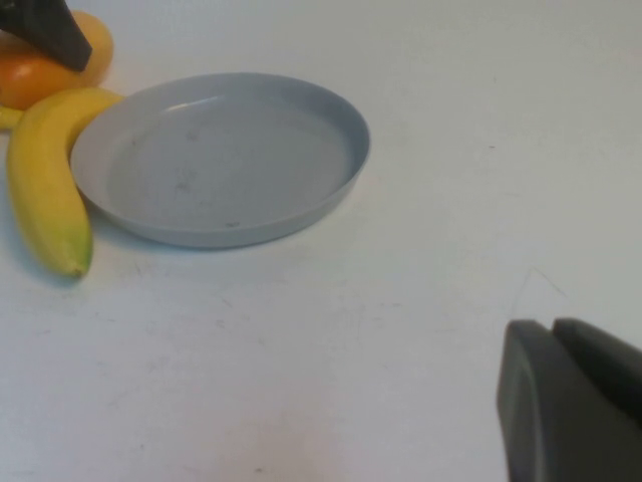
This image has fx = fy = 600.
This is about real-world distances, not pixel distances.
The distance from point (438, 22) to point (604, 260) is 309 mm.
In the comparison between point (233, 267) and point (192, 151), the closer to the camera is point (233, 267).
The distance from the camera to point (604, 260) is 309 mm.
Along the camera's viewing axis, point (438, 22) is 537 mm out.
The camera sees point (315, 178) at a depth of 351 mm.
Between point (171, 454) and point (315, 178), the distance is 180 mm.
